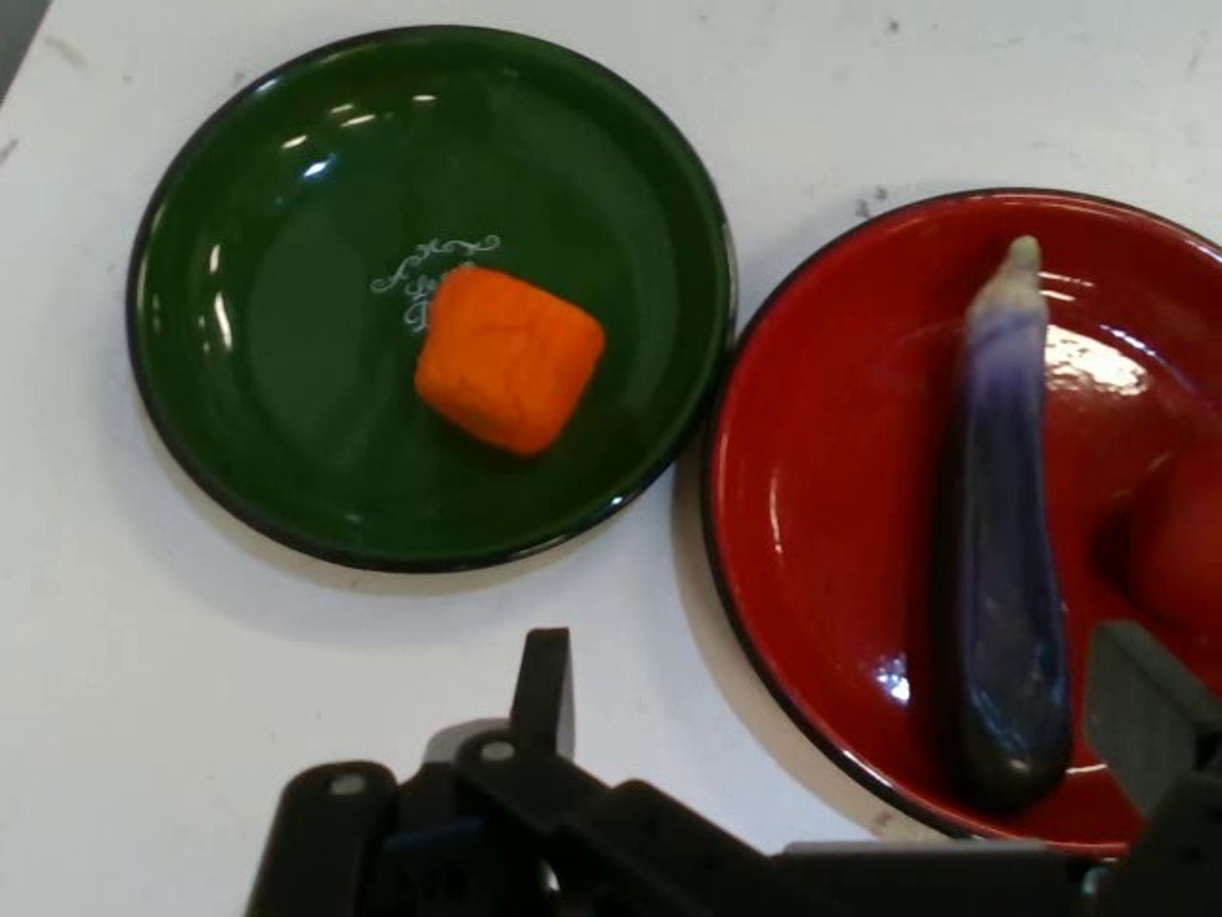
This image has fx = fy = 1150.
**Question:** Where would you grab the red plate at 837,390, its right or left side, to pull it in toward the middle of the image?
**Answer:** Left.

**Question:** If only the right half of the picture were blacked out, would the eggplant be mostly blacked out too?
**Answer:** Yes.

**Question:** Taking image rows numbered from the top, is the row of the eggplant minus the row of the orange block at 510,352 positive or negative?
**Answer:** Positive.

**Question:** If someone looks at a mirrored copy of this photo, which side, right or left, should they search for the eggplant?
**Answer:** Left.

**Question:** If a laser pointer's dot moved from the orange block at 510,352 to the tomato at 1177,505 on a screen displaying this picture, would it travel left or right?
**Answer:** Right.

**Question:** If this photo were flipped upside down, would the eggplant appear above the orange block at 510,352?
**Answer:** Yes.

